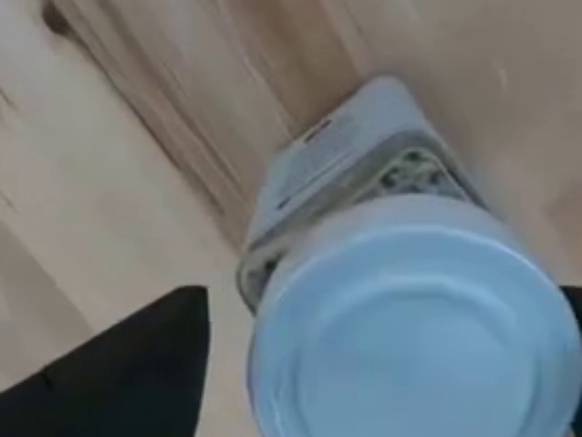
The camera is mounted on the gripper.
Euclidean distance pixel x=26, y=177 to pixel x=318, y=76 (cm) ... 8.9
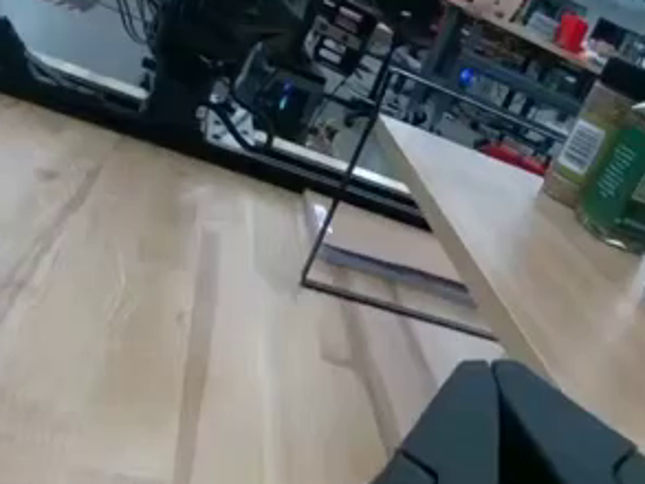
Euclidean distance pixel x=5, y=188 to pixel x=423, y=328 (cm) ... 32.9
